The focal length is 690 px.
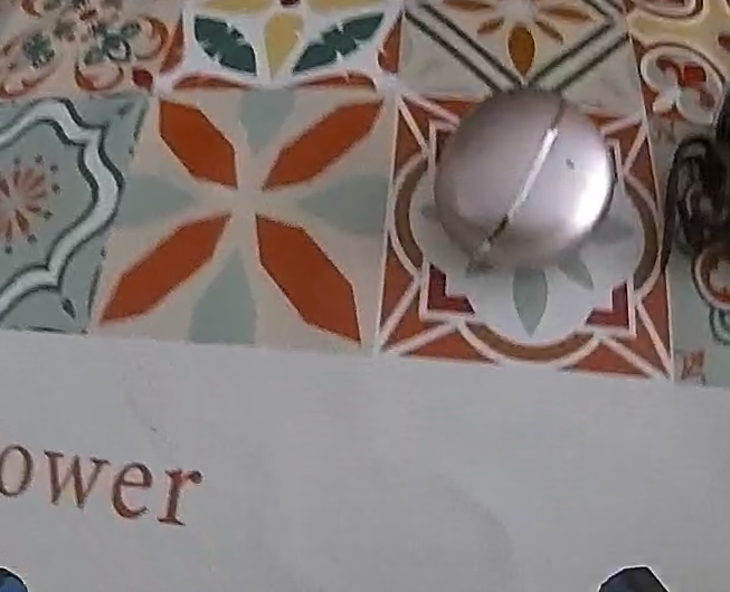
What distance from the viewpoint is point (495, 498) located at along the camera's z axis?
18.0 centimetres

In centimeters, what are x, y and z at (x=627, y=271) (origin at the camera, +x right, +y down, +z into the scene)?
(8.3, -0.9, 20.6)

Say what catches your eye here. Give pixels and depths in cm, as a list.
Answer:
- tablecloth [322, 492]: 18.4 cm

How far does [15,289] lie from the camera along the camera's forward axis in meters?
0.22

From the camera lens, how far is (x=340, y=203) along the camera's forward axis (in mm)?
221

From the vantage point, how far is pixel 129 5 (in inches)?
10.72

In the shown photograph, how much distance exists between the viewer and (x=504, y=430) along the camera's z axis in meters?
0.19

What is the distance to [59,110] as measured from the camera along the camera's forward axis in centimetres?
24.9

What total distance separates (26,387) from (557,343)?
6.56 inches

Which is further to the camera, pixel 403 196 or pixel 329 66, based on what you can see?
pixel 329 66

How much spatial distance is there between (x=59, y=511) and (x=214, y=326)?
74mm

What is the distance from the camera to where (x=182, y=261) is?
216mm

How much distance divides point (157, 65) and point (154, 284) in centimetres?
9.8

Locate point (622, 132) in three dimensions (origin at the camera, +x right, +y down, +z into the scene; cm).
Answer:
(9.1, -5.9, 22.8)

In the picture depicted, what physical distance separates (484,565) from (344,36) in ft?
0.64

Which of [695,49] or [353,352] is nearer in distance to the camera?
[353,352]

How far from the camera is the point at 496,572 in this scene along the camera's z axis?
17.2 cm

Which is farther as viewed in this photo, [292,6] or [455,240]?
[292,6]
